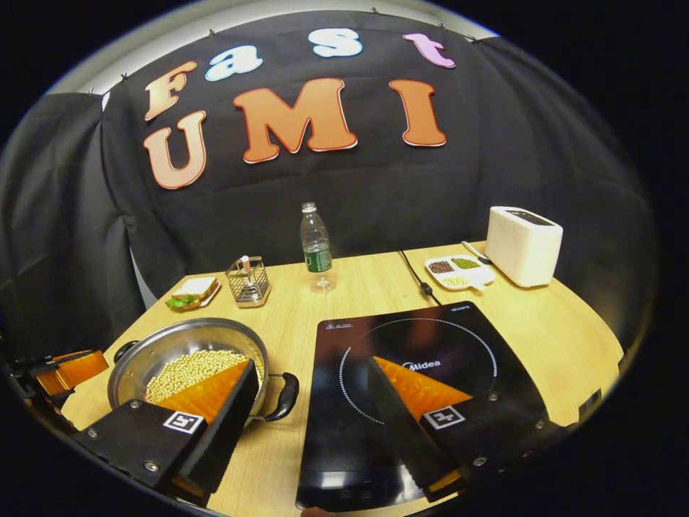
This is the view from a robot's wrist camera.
From the camera's viewpoint, the closer of the spot at (465, 181) and the spot at (407, 350) is the spot at (407, 350).
In camera coordinates, the spot at (196, 234) has a depth of 73.0 cm.
The picture puts the spot at (227, 113) at a depth of 55.5 cm.
Seen from the camera, the spot at (197, 255) lies at a depth of 76.6 cm.
The spot at (136, 268) appears at a camera distance of 71.3 cm.
